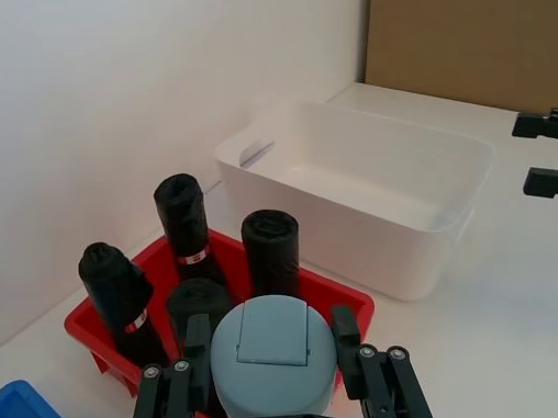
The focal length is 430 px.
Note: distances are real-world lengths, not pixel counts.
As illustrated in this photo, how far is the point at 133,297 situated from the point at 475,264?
1.309 ft

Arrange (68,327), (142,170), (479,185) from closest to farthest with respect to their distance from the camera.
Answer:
(68,327) < (479,185) < (142,170)

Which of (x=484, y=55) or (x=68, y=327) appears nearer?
(x=68, y=327)

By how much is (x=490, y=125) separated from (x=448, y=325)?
18.89 inches

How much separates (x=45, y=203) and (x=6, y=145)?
7.8 cm

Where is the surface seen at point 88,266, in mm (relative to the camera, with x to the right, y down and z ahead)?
(-146, 44, 326)

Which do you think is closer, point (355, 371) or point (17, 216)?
point (355, 371)

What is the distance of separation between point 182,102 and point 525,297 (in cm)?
47.4

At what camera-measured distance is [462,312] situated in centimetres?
48.4

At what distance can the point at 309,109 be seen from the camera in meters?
0.637

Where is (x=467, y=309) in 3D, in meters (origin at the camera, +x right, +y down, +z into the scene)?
(0.203, 0.109, 0.485)

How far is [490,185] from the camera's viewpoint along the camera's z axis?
2.168 feet

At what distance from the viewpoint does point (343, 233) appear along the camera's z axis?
46.8cm

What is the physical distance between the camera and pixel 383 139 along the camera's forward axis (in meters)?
0.597

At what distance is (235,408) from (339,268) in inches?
13.96

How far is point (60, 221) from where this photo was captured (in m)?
0.474

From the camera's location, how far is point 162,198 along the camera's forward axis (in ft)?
1.265

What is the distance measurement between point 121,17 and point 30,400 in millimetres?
381

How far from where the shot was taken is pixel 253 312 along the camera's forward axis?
183mm

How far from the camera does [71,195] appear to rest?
1.556 ft

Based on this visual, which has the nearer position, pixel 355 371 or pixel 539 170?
pixel 355 371

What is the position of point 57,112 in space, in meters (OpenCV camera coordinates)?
(-0.228, -0.100, 0.427)

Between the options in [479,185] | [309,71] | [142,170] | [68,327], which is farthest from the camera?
[309,71]
